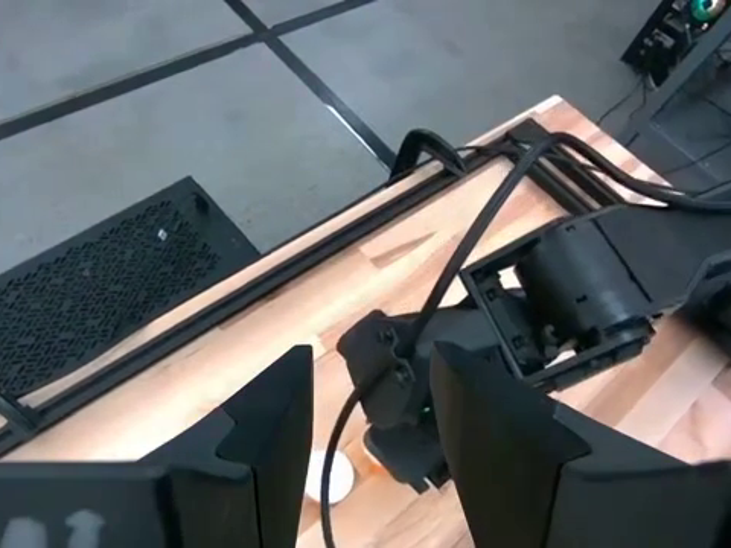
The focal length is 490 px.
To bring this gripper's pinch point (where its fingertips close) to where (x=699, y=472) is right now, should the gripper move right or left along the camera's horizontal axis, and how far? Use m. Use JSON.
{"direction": "right", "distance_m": 0.025}

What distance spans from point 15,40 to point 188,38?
0.66m

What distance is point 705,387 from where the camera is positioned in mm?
640

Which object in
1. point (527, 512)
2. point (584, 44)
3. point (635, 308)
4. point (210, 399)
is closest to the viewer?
point (527, 512)

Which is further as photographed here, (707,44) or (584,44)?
(584,44)

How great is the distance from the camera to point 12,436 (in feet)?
1.43

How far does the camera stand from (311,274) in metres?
0.60

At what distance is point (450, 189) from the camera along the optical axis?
0.72m

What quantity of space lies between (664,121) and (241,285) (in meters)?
1.92

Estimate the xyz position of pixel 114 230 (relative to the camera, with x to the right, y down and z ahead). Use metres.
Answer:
(-0.459, -0.079, 0.865)

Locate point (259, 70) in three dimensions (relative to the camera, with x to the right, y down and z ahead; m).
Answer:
(-0.436, -0.830, 1.989)

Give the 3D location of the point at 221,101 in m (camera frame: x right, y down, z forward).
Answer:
(-0.557, -0.665, 1.862)

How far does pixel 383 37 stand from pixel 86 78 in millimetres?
1283

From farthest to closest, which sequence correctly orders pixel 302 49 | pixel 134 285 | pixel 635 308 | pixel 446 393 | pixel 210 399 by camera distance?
pixel 302 49 > pixel 134 285 > pixel 210 399 > pixel 635 308 > pixel 446 393

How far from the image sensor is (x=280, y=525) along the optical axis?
0.07m

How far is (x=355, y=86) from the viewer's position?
2061 mm

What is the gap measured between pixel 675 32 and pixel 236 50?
1909mm

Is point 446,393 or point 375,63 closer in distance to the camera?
point 446,393

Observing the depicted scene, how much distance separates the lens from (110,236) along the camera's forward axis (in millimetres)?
856

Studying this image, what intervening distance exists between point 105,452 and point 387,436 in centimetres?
29.9

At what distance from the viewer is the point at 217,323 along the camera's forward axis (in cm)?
54.2

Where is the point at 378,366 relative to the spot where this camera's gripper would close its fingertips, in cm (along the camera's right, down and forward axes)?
(0.6, 3.3, 17.4)

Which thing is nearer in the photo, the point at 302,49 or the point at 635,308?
the point at 635,308

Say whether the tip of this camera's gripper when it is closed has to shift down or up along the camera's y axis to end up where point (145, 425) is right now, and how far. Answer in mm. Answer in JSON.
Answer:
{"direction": "down", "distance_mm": 132}

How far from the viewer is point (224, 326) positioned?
0.55 meters

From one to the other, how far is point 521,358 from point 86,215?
5.186ft

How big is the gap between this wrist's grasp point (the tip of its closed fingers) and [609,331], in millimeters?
196
